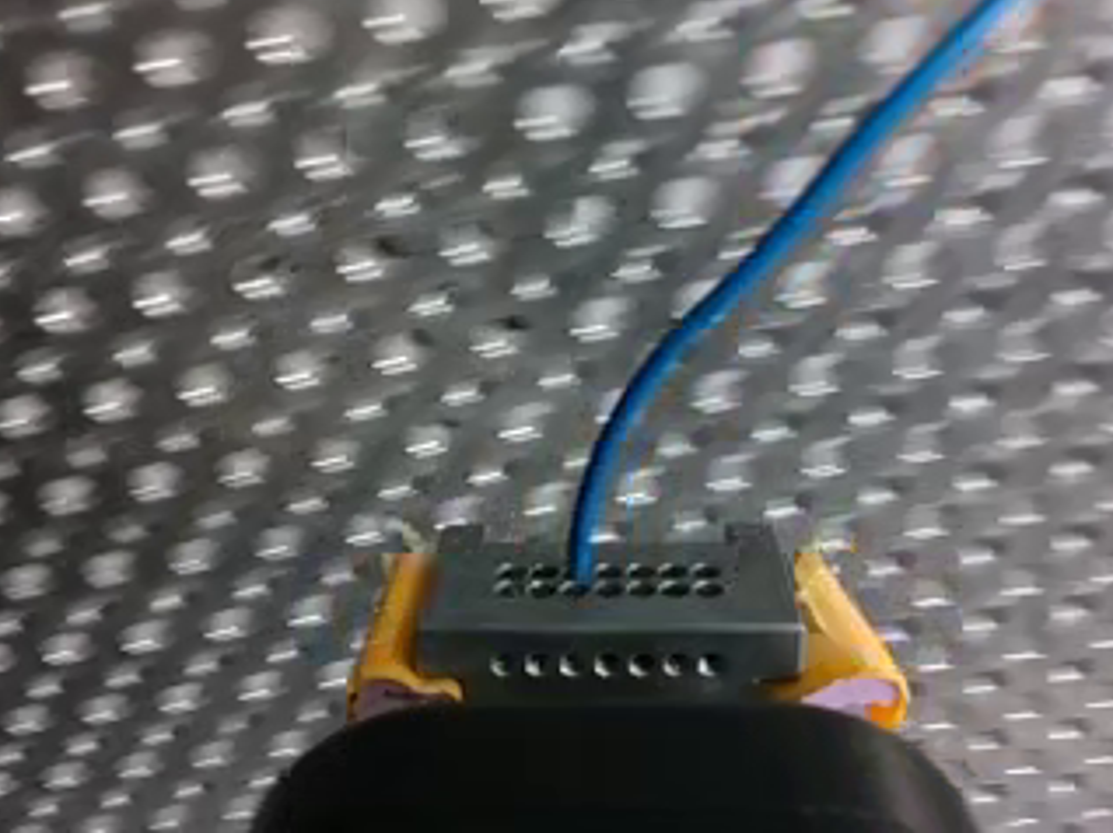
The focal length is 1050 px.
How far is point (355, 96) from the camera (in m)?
0.182
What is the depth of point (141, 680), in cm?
25.3
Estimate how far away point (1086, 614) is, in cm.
24.3
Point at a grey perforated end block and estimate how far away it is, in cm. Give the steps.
Location: (680, 631)
Edges: (421, 617), (795, 612)
Apparent span = √((795 - 421)² + (617 - 612)²) = 374 px
True span ≈ 3.9 cm
Distance from the camera = focal length × true span / apparent span = 1050 × 3.9 / 374 = 10.9 cm
